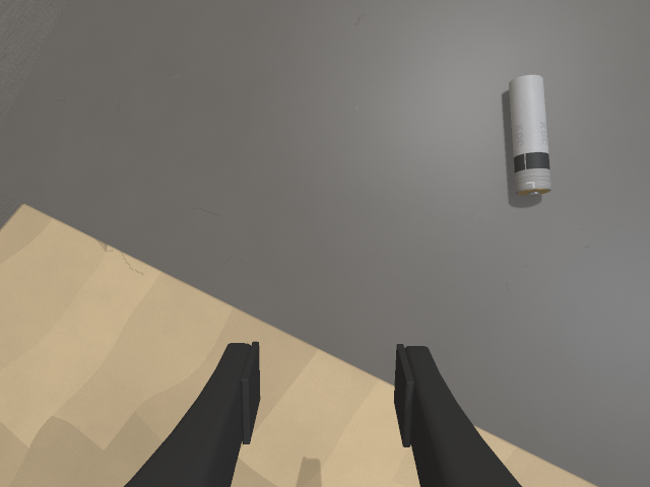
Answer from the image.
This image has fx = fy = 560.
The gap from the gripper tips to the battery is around 15.9cm.
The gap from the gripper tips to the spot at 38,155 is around 20.4cm.
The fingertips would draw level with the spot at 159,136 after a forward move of 15.0cm.
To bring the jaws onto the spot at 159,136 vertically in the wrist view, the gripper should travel 4.0cm up.
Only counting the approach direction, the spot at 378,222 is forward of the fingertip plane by 13.1cm.
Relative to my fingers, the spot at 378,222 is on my right.
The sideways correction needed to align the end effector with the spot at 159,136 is 7.9cm left.
